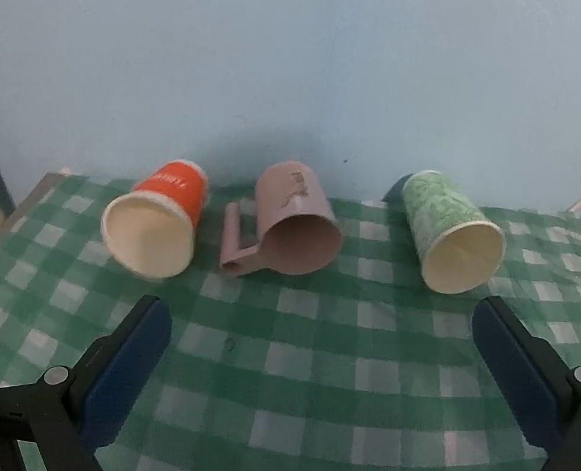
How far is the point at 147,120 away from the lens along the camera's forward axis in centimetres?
38.5

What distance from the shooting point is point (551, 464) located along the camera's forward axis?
43 mm

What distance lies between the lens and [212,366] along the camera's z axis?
0.865 feet

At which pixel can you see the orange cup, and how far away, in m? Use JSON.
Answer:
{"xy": [154, 225], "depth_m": 0.307}

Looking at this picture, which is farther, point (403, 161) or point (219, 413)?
point (403, 161)

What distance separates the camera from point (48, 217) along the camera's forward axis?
0.36 metres

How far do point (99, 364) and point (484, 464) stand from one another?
0.27 metres

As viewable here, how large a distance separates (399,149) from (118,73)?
334 millimetres

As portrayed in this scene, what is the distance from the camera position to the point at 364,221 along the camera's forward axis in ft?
1.34

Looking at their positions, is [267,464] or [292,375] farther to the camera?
[292,375]

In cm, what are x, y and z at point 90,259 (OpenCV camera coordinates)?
(-20.1, 2.9, 32.8)

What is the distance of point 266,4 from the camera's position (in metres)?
0.30

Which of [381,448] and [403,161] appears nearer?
[381,448]

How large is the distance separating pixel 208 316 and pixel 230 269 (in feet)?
0.17

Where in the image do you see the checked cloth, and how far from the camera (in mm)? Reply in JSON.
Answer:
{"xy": [322, 385], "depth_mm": 260}

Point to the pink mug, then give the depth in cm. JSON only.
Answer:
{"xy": [295, 228], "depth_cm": 34.6}

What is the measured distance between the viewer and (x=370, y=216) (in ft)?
1.37

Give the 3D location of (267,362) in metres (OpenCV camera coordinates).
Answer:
(-0.019, 0.099, 0.271)

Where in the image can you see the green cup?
(452, 231)

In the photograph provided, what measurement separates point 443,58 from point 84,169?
0.47 meters

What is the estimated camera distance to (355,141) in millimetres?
394
